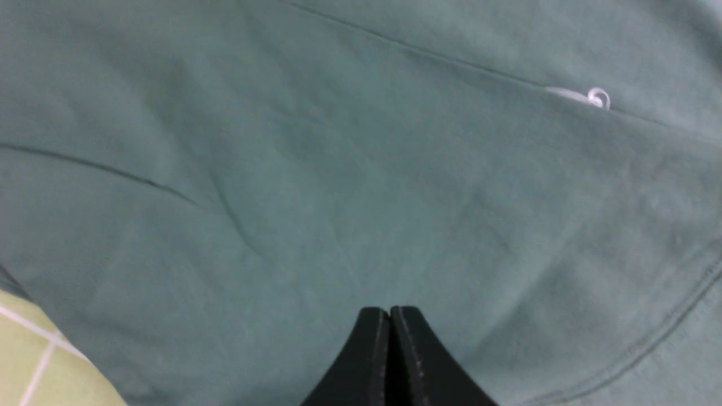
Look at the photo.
The camera's distance to the surface at (100, 281) comes out to 9 inches.
The small white logo at pixel (586, 97) has a depth from the camera of 9 inches.
From the look of it, the surface at (551, 276) is 8 inches from the camera.
The distance from the camera to the surface at (656, 343) is 8 inches.
Measured in 3D, the distance from the surface at (321, 138) to the surface at (656, 343) is 7 inches.
The estimated depth of the surface at (321, 138) from the camera is 9 inches.
